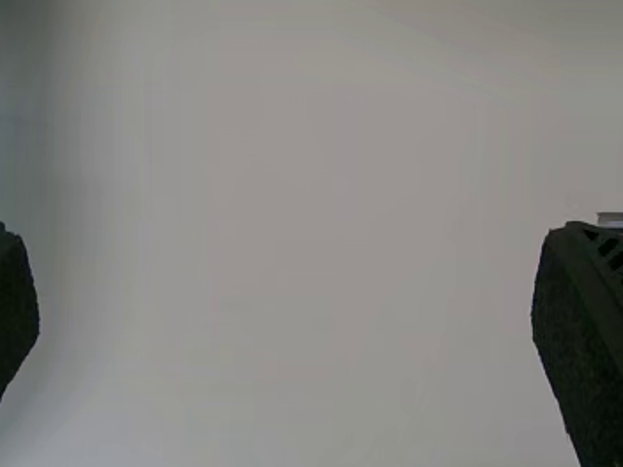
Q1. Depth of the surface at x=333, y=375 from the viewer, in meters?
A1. around 0.348 meters

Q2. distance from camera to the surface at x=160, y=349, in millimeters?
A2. around 341 millimeters

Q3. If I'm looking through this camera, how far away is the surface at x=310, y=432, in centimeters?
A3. around 34.5 centimeters

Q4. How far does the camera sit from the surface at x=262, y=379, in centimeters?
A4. around 34.4 centimeters

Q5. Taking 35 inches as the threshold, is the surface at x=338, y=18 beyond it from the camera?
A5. no

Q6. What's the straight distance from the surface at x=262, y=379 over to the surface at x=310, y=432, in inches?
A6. around 1.4 inches

